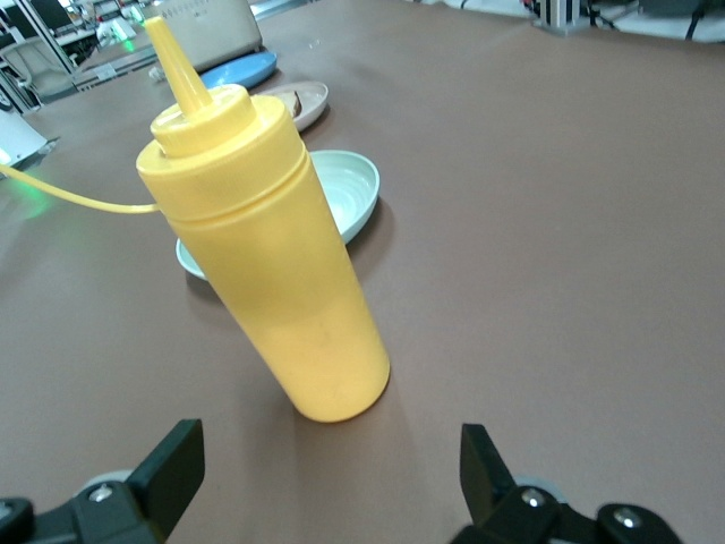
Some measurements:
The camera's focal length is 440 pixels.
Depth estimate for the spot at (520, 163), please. Approximately 39.9cm
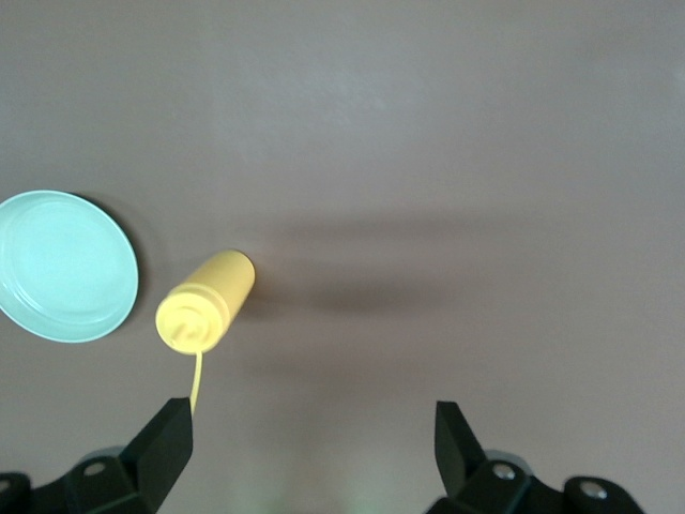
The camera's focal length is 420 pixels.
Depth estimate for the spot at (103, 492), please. Approximately 9.7cm
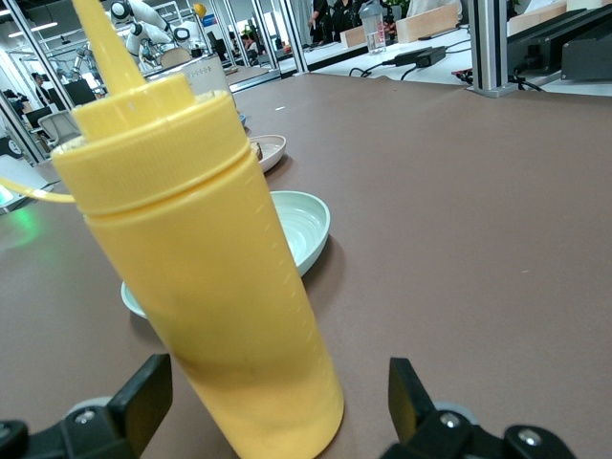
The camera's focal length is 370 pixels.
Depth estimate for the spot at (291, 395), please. Approximately 15.2cm
